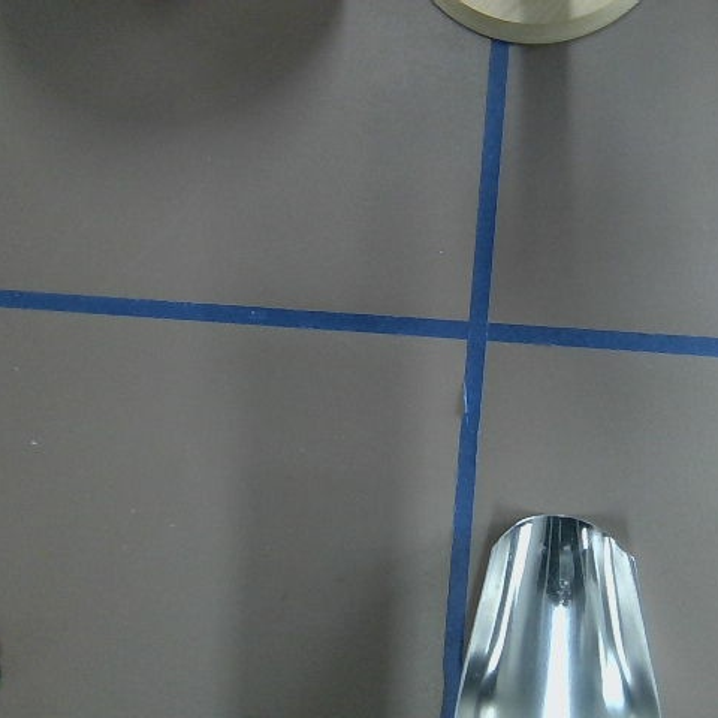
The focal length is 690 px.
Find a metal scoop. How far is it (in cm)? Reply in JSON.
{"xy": [558, 639], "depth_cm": 33.7}
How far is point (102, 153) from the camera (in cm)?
38.8
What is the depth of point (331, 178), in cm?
37.8
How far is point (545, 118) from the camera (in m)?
0.371
